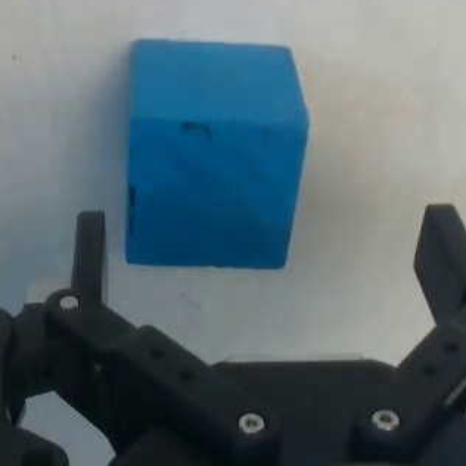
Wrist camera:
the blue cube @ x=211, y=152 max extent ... 6.8 centimetres
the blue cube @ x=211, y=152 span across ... 4.8 centimetres
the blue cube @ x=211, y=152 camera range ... 24.8 centimetres
